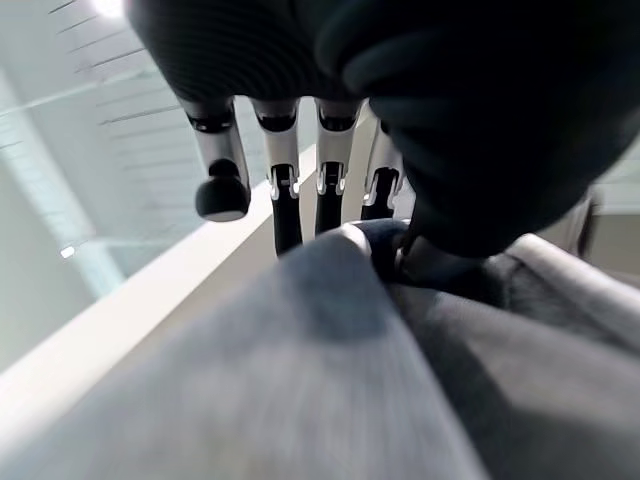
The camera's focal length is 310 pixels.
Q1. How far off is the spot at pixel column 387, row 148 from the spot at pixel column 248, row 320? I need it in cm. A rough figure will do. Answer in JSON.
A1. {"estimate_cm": 10}

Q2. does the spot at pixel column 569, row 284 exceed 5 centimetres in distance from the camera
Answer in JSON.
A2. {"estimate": true}

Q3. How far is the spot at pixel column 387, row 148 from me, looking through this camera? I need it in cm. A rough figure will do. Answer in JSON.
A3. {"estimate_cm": 14}

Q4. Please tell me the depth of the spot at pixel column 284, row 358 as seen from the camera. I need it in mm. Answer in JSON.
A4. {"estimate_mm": 69}

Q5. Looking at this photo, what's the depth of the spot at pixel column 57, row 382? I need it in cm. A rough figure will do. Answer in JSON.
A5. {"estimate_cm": 15}

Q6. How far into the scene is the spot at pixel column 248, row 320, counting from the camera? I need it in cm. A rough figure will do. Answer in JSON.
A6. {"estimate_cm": 8}

